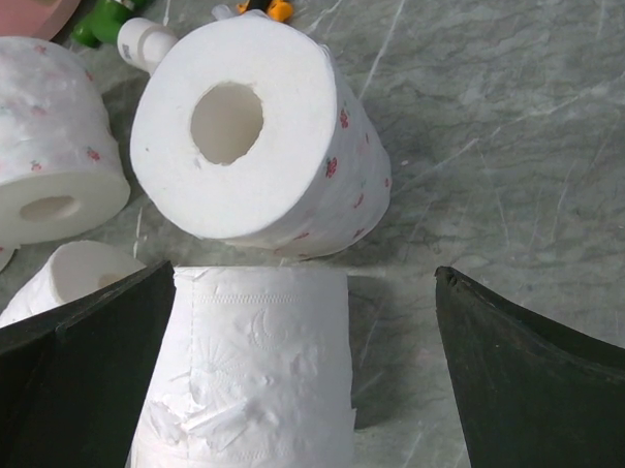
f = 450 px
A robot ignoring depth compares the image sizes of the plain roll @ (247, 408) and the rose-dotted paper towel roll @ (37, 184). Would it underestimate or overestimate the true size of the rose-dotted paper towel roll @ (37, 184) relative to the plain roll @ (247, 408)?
Underestimate.
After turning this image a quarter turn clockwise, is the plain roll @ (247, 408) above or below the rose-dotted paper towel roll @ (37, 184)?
Below.
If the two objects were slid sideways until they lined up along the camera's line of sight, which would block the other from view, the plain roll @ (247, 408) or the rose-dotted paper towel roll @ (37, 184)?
The plain roll.
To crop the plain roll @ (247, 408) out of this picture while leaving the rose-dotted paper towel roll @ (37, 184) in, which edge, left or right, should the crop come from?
Right.
